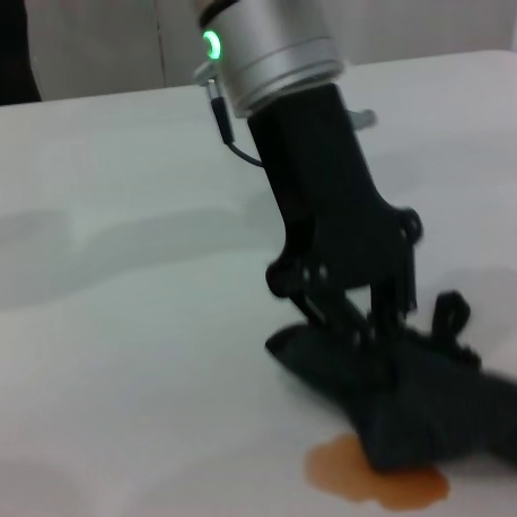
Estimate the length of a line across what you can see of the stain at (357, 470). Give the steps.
Actual size: about 6.2 cm
Opposite edges: (309, 451), (438, 502)
Apparent size = sqrt((438 - 309)^2 + (502 - 451)^2) = 139 px
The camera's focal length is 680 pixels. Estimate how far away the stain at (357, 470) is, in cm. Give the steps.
Distance from the camera = focal length * actual size / apparent size = 680 * 6.2 / 139 = 30.3 cm
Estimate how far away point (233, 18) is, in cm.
30.5
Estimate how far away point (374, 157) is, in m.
0.57
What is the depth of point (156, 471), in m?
0.33
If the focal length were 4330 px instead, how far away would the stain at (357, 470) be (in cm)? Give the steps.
Distance from the camera = focal length * actual size / apparent size = 4330 * 6.2 / 139 = 193.1 cm
